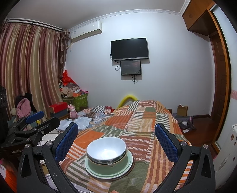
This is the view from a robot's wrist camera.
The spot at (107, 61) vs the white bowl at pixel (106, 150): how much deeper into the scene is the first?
The spot at (107, 61) is more remote from the camera than the white bowl at pixel (106, 150) by 1.50 metres.

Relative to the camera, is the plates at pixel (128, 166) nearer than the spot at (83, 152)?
yes

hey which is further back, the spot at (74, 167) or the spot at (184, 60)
Of the spot at (74, 167) and the spot at (184, 60), the camera is farther from the spot at (184, 60).

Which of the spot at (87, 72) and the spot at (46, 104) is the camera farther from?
Of the two, the spot at (87, 72) and the spot at (46, 104), the farther is the spot at (87, 72).

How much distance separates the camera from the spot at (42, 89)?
The spot at (42, 89) lies at roughly 1.41 metres from the camera.

